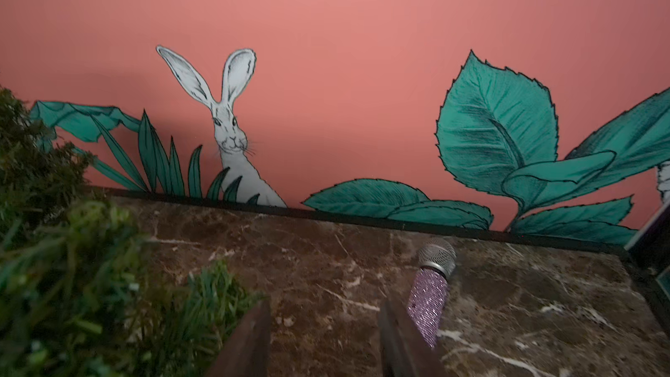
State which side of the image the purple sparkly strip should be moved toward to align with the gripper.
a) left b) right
a
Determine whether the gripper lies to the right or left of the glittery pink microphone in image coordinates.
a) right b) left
b
